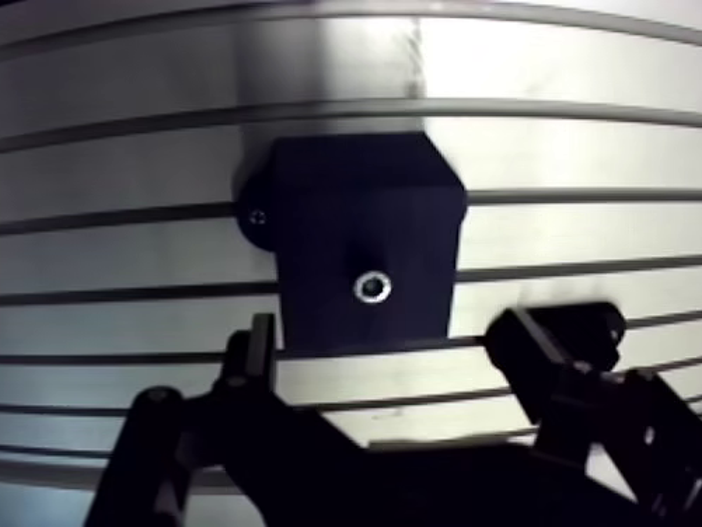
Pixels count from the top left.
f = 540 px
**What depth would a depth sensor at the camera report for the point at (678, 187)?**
Its depth is about 29.2 centimetres.

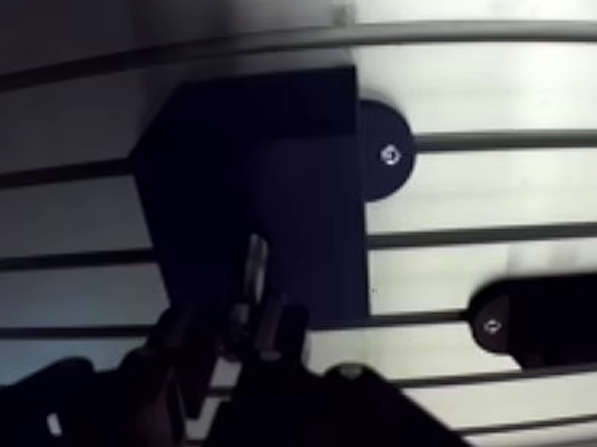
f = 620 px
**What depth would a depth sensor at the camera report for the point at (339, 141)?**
Its depth is about 18.7 centimetres.

